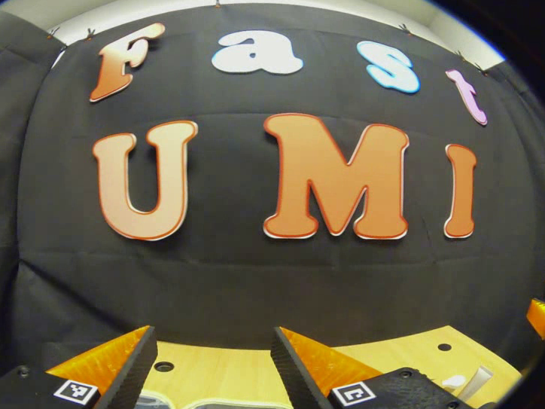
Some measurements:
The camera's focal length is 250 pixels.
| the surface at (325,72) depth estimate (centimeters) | 57.4 |
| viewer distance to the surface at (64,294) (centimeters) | 50.1 |
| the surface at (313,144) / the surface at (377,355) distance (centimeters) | 72.8 |
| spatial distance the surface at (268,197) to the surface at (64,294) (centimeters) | 73.1 |
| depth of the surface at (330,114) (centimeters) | 58.1 |
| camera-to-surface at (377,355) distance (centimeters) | 57.6 |
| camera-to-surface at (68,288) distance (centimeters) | 51.4 |
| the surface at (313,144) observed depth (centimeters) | 57.6 |
